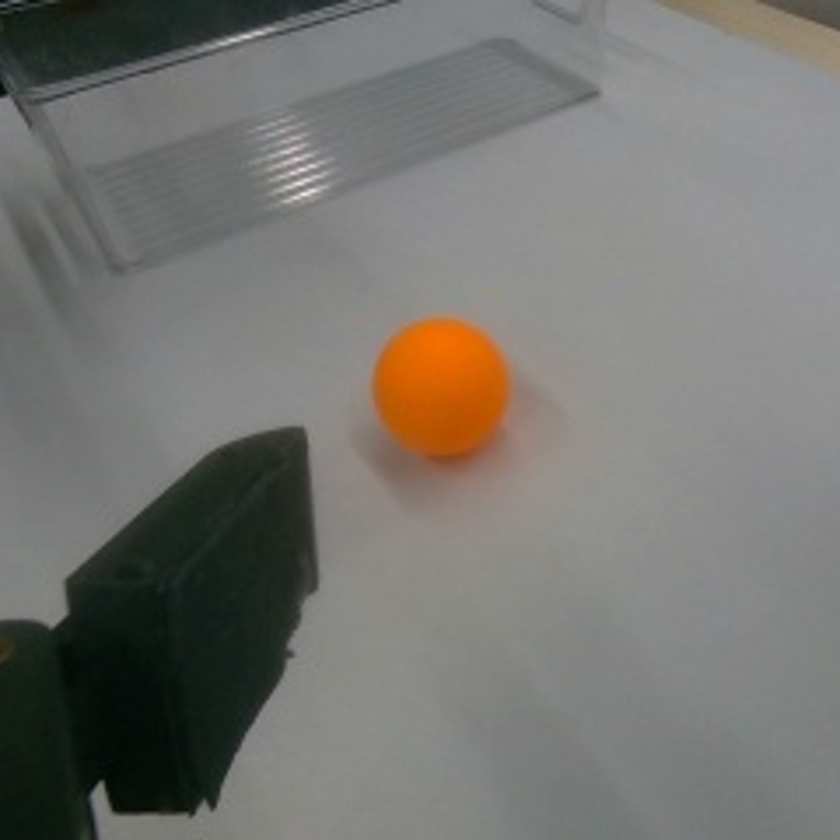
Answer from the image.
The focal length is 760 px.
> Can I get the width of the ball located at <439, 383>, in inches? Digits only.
1.5
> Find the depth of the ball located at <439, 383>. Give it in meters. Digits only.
0.211
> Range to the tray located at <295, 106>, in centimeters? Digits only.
31.3
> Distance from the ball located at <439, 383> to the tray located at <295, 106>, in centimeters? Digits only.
17.2
